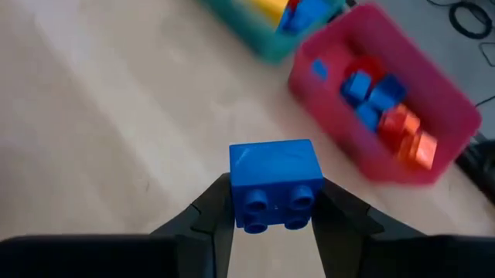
Operator: How wide is the blue block near [275, 171], for grasping purposes? Use metres.
Robot: approx. 0.032 m
